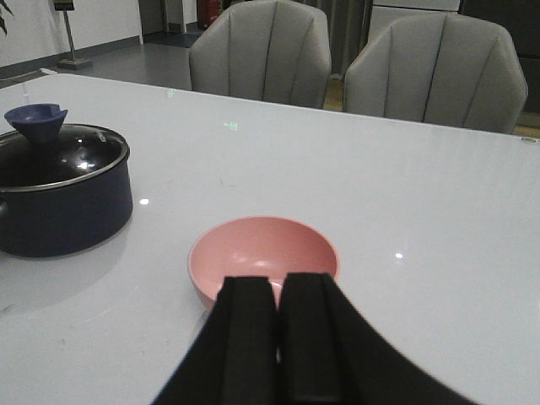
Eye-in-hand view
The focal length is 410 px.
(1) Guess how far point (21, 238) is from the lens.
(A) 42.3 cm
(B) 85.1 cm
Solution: (A)
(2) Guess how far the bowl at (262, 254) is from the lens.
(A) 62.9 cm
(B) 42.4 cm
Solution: (B)
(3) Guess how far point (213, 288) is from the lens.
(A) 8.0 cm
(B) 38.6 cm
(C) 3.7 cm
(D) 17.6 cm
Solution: (B)
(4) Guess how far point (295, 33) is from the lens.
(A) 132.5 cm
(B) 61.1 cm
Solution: (A)
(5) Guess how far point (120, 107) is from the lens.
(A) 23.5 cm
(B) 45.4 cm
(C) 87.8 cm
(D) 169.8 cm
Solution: (C)
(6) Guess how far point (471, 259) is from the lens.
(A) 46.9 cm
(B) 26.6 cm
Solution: (A)
